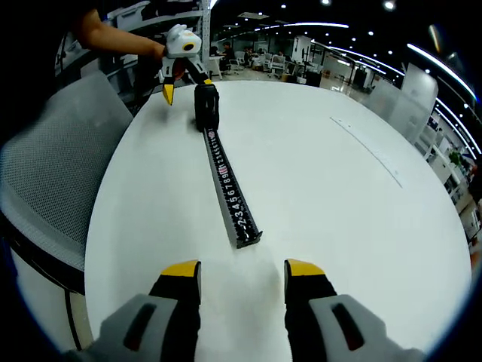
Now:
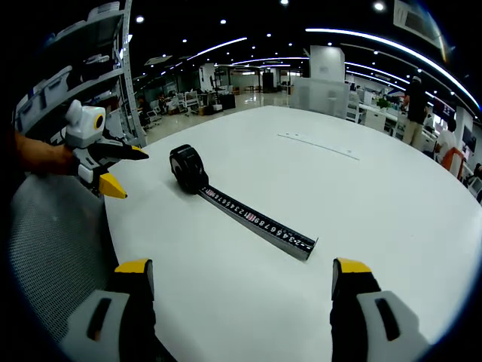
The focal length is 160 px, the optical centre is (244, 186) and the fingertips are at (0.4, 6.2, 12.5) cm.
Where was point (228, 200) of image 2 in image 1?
[218, 147]
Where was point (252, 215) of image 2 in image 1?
[225, 169]
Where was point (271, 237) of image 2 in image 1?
[222, 199]
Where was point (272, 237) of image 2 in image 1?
[222, 200]
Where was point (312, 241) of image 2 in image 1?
[256, 232]
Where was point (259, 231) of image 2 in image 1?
[218, 186]
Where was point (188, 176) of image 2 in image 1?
[202, 110]
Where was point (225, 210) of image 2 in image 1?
[209, 153]
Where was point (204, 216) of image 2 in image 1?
[190, 152]
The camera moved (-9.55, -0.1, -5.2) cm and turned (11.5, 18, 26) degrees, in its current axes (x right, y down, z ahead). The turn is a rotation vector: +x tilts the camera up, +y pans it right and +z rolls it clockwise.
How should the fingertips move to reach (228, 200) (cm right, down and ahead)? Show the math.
Match in image 1: (218, 147)
Lens distortion: small
Corrected for the turn = (218, 147) rotated by (-11.5, -18, -26) degrees = (155, 205)
Shift in x = 155 - 228 = -73 px
Pixels from centre = 155 - 244 = -89 px
Depth = (focal length * move right - pixels from centre * move ahead) / shift = (160 * (-9.55) - (-89) * (-5.2)) / (-73) = (-1528 - 462.8) / (-73) = -1990.8 / (-73) = 27.3 cm
Right of the camera ≈ -2.7 cm
Down from the camera ≈ 2.6 cm
Offset = (right, down, depth) - fingertips = (-2.7, 2.6, 27.3) - (0.4, 6.2, 12.5) = (-3.1, -3.6, 14.8) cm
If I closed now, would that point be between the fingertips? no
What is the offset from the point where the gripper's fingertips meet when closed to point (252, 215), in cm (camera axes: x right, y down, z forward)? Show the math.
Match in image 1: (225, 169)
Lens distortion: small
Corrected for the turn = (225, 169) rotated by (-11.5, -18, -26) degrees = (173, 224)
Shift in x = 173 - 252 = -79 px
Pixels from centre = 173 - 244 = -71 px
Depth = (focal length * move right - pixels from centre * move ahead) / shift = (160 * (-9.55) - (-71) * (-5.2)) / (-79) = (-1528 - 369.2) / (-79) = -1897.2 / (-79) = 24.0 cm
Right of the camera = (x - centre x) * depth / focal length = (252 - 244) * 24.0 / 160 = 1.2 cm
Down from the camera = (y - centre y) * depth / focal length = (215 - 186) * 24.0 / 160 = 4.3 cm
Offset = (right, down, depth) - fingertips = (1.2, 4.3, 24.0) - (0.4, 6.2, 12.5) = (0.8, -1.9, 11.5) cm
If I closed now, would that point be between the fingertips? no
